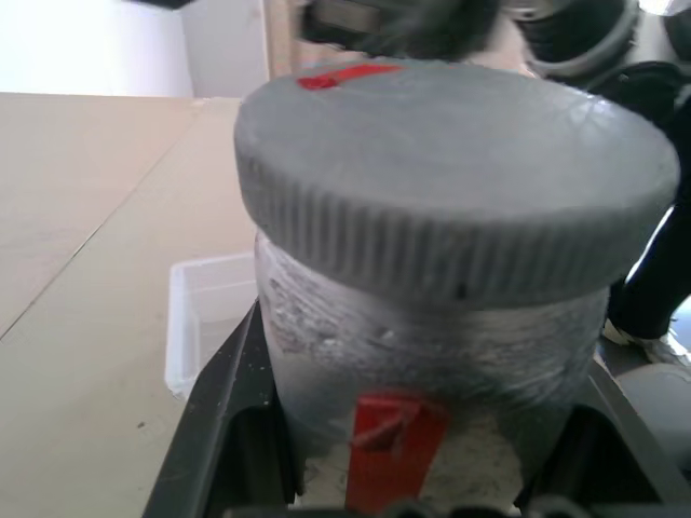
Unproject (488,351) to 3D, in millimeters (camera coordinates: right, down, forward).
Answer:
(20, 13, 60)

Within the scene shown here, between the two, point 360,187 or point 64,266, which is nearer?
point 360,187

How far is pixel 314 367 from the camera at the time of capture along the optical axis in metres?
0.06

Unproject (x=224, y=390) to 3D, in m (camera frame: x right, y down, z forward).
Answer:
(-0.018, 0.019, 0.062)

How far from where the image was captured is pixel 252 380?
6.3 cm

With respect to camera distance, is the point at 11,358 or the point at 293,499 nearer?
the point at 293,499

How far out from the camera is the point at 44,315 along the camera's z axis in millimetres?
296

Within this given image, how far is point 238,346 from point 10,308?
324 mm

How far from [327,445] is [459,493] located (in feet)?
0.07

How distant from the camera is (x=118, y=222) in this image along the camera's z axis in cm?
39.7

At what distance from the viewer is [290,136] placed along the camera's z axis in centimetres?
6.0

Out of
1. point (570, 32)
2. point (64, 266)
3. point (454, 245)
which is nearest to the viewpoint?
point (454, 245)

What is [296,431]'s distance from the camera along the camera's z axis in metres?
0.06

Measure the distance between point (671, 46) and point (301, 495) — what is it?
343 millimetres

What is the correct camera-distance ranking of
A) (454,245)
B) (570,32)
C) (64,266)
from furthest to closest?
(64,266)
(570,32)
(454,245)

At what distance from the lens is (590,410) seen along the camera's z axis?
62mm

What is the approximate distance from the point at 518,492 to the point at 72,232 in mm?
424

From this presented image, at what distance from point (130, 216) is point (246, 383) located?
399mm

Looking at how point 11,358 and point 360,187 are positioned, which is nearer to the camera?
point 360,187

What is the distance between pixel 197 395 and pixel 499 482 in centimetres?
4.7

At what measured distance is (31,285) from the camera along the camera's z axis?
323mm

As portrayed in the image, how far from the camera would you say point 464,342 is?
0.197ft

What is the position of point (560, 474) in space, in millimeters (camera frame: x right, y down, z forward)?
(33, 33, 64)
